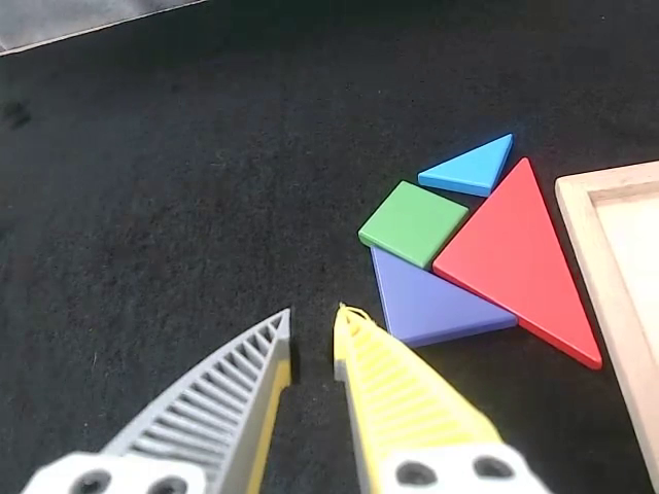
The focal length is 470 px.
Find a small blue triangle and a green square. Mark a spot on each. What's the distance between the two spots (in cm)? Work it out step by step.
Small blue triangle: at (472, 168), depth ~ 21.6 cm
Green square: at (414, 223), depth ~ 20.4 cm
Offset across the image ~ 3.9 cm
Depth offset = 21.6 - 20.4 = 1.2 cm
Distance = sqrt(offset across the image**2 + depth offset**2) = sqrt(3.9**2 + 1.2**2) = 4.1 cm
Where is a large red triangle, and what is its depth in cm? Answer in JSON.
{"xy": [515, 261], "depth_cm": 18.5}
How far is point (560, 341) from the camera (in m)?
0.167
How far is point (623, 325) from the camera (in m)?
0.165
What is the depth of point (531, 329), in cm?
17.4
